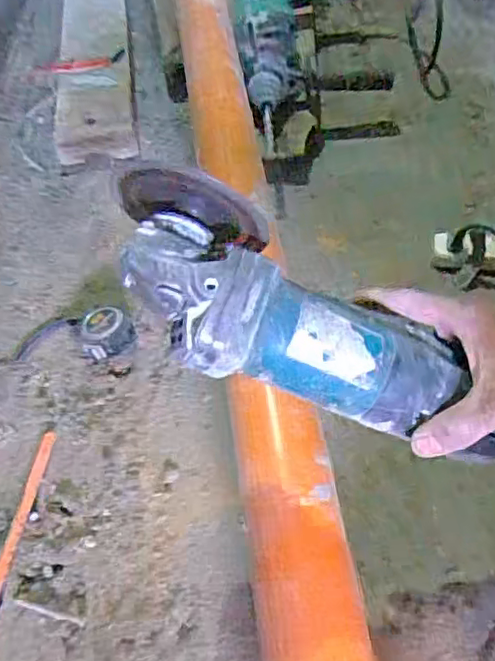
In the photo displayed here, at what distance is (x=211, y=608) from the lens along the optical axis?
52.9cm

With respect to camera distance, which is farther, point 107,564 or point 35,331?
point 35,331

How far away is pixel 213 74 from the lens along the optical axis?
998 millimetres

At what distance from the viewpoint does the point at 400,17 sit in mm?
1161

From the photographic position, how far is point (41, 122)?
1029 millimetres

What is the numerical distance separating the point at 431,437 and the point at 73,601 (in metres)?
0.364

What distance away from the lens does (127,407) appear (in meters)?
0.667

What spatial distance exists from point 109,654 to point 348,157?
717 mm

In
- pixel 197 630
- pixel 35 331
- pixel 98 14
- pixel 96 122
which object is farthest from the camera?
pixel 98 14

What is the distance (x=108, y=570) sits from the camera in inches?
21.94

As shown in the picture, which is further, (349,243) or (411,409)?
(349,243)

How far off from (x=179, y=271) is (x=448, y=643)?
1.285 feet

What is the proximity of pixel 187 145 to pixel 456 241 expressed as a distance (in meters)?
0.476

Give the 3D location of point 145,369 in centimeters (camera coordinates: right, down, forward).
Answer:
(-11.5, 4.4, 69.0)

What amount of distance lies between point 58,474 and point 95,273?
27.7 cm

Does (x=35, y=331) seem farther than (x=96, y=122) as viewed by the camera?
No

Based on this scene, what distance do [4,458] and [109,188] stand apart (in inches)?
17.34

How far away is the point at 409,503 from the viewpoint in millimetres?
572

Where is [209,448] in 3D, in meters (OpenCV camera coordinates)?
(-0.039, 0.121, 0.624)

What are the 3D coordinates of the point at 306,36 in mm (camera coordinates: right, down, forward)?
(102, -510, 1076)

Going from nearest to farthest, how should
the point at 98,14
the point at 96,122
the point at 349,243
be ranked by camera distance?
the point at 349,243 < the point at 96,122 < the point at 98,14

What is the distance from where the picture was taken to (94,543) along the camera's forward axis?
57.4 cm

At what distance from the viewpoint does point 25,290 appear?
795mm
